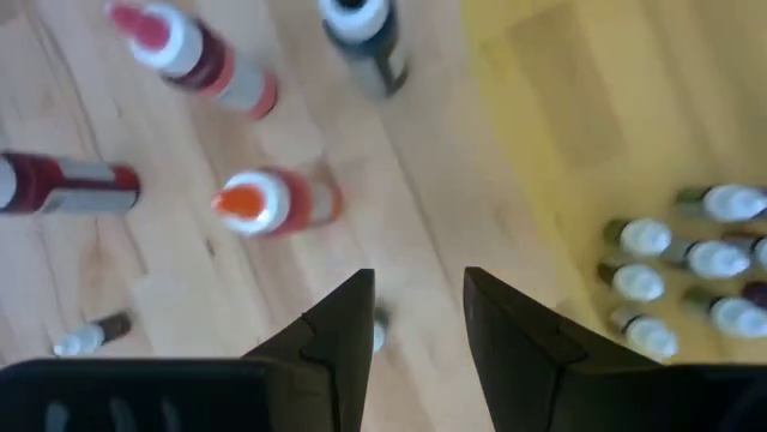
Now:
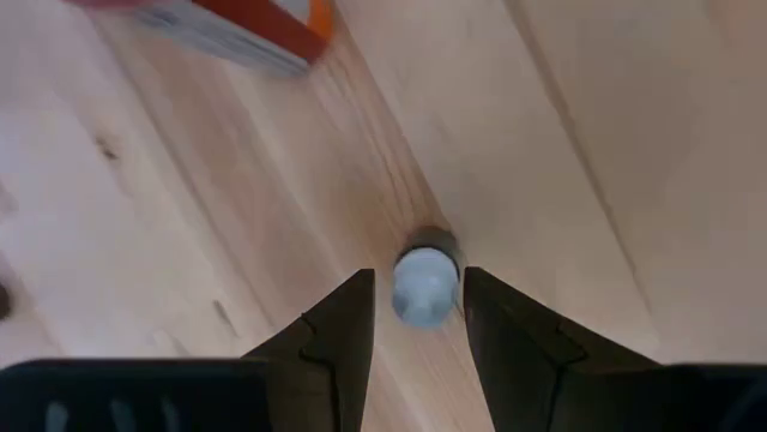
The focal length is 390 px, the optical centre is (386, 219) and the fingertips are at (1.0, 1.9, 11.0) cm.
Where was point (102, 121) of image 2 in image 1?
[211, 233]
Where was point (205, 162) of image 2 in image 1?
[265, 263]
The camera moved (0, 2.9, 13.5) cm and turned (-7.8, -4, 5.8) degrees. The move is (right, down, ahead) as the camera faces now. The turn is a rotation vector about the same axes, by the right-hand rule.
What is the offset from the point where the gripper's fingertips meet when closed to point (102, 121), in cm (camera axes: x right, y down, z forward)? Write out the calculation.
Same point in image 1: (211, 233)
Lens distortion: small
Without the rotation = (211, 233) rotated by (7.8, 4, -5.8) degrees = (242, 196)
Disparity in x = 242 - 102 = 140 px
Pixels from centre = 242 - 386 = -144 px
Depth = (focal length * move right - pixels from centre * move ahead) / disparity = (390 * 0 - (-144) * 13.5) / 140 = (0 - (-1944)) / 140 = 1944 / 140 = 13.9 cm
Right of the camera ≈ -10.3 cm
Down from the camera ≈ -3.5 cm
From the fingertips = (right, down, depth) - fingertips = (-10.3, -3.5, 13.9) - (1.0, 1.9, 11.0) = (-11.3, -5.4, 2.9) cm
Between the fingers? no
